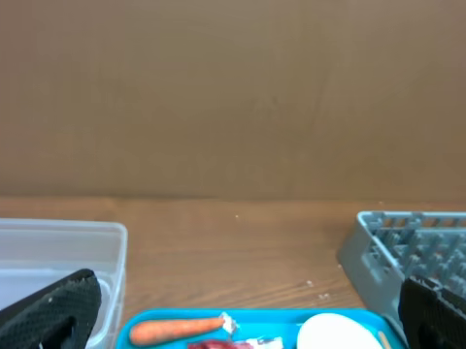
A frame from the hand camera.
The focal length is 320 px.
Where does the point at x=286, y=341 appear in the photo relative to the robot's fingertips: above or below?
below

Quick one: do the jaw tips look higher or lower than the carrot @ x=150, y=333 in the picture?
higher

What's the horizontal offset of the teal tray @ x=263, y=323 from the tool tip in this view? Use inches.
right: 0.8in

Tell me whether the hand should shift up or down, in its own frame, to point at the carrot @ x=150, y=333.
down

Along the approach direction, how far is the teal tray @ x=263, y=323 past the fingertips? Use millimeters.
261mm

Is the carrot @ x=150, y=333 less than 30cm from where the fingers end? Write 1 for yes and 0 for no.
0

